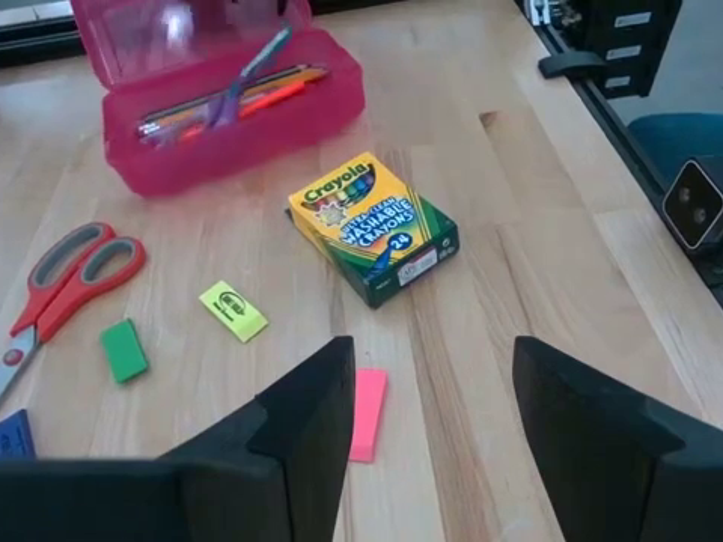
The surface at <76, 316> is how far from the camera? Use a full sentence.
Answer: The z-distance from the camera to the surface at <76, 316> is 13.5in.
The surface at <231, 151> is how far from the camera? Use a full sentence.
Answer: The z-distance from the camera to the surface at <231, 151> is 15.4in.
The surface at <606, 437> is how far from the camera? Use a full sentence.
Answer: The z-distance from the camera to the surface at <606, 437> is 2.6in.
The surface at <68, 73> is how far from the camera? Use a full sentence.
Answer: The z-distance from the camera to the surface at <68, 73> is 22.8in.
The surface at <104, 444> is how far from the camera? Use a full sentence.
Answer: The z-distance from the camera to the surface at <104, 444> is 11.0in.
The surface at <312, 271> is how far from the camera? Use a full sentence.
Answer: The z-distance from the camera to the surface at <312, 271> is 13.2in.
